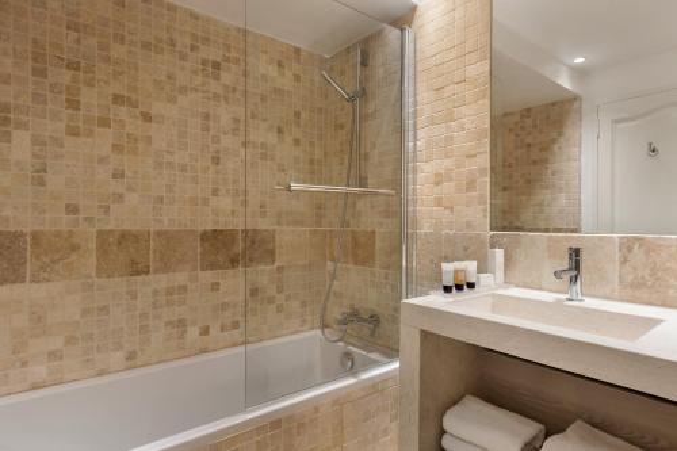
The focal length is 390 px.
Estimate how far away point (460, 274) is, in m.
1.413
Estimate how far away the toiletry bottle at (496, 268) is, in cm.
152.7
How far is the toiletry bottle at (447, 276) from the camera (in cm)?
139.1
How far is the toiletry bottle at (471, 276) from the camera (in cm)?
143.6
